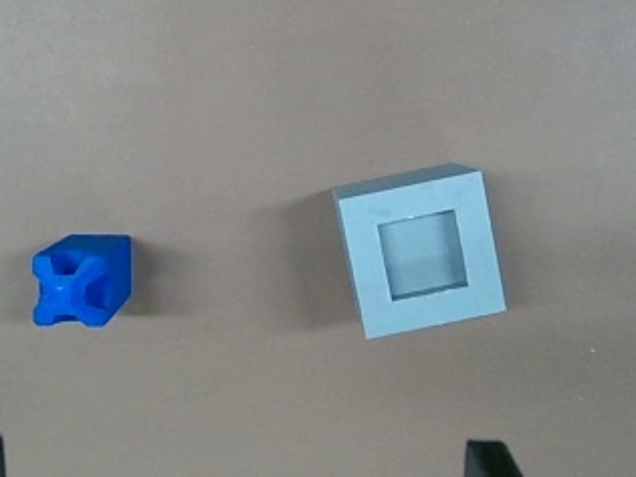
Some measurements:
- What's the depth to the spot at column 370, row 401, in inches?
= 23.1
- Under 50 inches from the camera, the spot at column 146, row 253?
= Yes.
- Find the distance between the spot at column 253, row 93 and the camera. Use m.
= 0.549
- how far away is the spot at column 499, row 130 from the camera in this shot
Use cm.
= 56.0
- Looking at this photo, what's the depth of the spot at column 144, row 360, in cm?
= 57.5
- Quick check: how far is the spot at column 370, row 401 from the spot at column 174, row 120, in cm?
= 25.0
